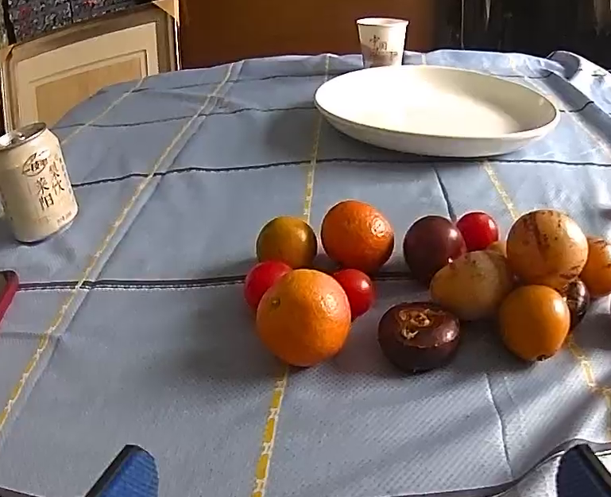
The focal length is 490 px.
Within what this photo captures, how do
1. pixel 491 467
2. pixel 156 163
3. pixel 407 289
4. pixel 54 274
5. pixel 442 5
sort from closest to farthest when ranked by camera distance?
pixel 491 467
pixel 407 289
pixel 54 274
pixel 156 163
pixel 442 5

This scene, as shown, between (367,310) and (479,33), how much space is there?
1343 millimetres

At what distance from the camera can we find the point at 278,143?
0.487 meters

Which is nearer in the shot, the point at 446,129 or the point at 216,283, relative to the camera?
the point at 216,283

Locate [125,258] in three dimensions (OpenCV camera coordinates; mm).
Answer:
(-133, 5, 345)

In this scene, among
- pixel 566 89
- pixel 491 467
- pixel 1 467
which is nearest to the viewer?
pixel 491 467

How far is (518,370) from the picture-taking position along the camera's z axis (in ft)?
0.731

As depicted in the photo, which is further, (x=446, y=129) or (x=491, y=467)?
(x=446, y=129)

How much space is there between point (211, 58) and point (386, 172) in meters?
1.226

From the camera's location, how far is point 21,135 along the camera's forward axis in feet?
1.189

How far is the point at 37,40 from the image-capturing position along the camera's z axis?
138.6cm

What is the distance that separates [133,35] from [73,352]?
1376mm

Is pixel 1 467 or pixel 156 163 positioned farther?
pixel 156 163

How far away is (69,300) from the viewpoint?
1.023 feet

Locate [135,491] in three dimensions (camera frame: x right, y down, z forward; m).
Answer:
(-0.039, 0.052, 0.095)

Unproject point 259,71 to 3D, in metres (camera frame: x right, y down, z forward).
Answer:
(-0.077, -0.281, 0.742)

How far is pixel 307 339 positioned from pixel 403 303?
0.058m

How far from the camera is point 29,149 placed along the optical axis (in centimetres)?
34.6

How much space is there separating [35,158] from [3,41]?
5.139ft

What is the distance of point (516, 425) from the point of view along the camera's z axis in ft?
0.614

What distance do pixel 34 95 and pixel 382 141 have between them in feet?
4.751

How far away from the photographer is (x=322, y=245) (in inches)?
11.76

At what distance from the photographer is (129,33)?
53.58 inches
